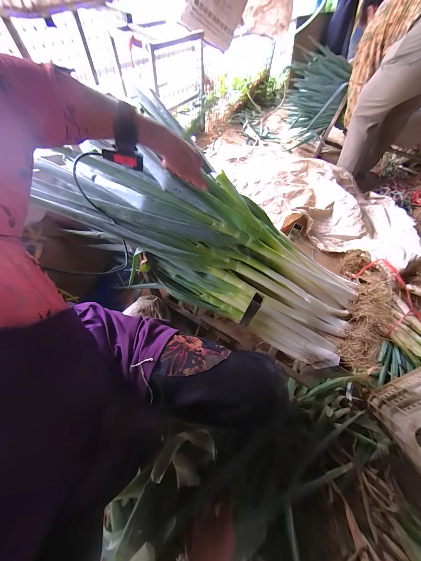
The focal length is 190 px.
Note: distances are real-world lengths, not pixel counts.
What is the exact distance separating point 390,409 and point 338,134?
5.731 feet

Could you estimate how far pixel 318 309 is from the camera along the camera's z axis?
492 millimetres

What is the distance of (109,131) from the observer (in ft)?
1.02

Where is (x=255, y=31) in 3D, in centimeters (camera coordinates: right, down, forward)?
(31.4, -172.2, 130.4)

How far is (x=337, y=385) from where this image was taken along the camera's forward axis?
0.69 meters

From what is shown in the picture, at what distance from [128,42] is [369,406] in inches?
70.91

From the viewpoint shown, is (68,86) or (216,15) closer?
(68,86)

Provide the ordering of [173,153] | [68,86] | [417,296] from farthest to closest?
[417,296] → [173,153] → [68,86]

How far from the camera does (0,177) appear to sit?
21.5 cm

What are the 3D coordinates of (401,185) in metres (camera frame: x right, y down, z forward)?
(1.199, -0.599, 1.188)

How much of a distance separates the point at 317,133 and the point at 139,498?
2.00 meters

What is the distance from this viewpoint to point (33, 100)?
0.25 metres

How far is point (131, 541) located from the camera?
41.9 centimetres

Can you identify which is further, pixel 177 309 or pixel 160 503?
pixel 177 309

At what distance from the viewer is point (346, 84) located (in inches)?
40.32

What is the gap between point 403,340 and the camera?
2.384 ft

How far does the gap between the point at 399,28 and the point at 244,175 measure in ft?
2.74

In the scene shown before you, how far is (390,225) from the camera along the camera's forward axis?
3.167 ft

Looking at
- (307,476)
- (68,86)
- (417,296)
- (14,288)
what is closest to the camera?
(14,288)

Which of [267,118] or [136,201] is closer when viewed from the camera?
[136,201]

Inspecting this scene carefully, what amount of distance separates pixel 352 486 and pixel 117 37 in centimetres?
189.7

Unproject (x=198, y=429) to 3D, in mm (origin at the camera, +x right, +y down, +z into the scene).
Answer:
(-32, 409, 517)

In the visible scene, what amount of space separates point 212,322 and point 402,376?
69.3cm
